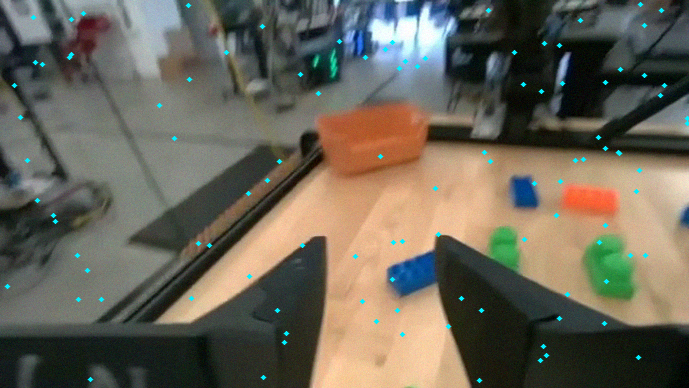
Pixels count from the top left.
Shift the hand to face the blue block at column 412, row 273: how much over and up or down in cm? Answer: right 6.0 centimeters, down 15.1 centimeters
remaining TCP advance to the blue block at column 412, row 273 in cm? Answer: 23.2 centimeters
